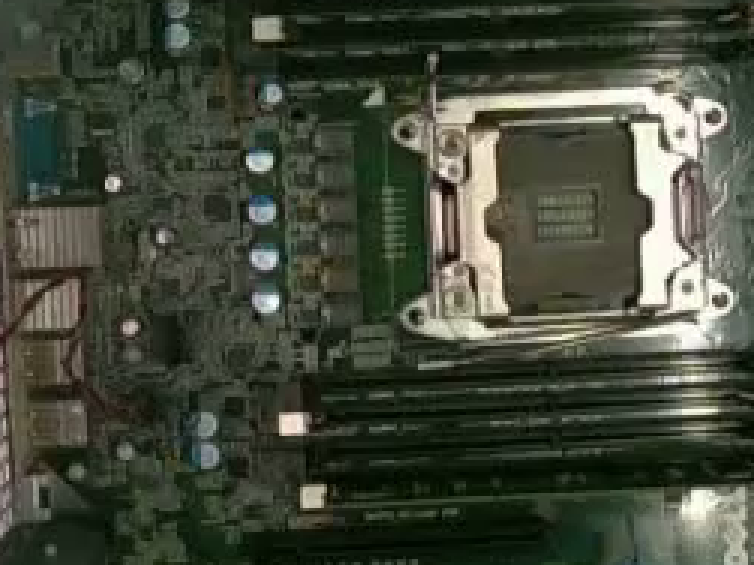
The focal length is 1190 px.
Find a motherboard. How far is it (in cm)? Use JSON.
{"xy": [515, 290], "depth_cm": 35.7}
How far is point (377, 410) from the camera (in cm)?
35.5
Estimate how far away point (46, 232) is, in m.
0.326
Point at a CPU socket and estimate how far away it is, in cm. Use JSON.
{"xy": [569, 205], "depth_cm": 35.7}
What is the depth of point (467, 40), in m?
0.355
